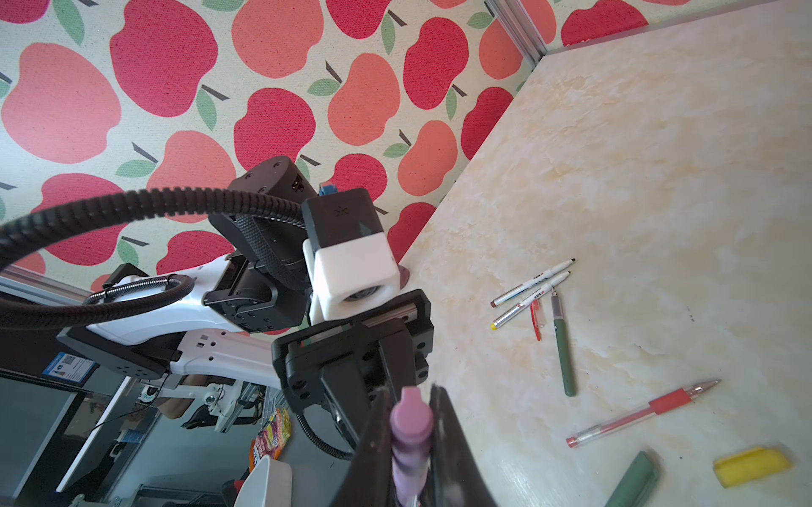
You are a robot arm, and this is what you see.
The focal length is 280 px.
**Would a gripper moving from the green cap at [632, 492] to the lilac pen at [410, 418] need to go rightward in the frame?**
no

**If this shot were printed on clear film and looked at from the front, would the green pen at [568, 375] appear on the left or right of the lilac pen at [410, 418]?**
right

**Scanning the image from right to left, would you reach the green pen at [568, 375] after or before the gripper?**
before

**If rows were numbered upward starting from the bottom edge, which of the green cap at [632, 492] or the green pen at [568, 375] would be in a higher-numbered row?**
the green pen

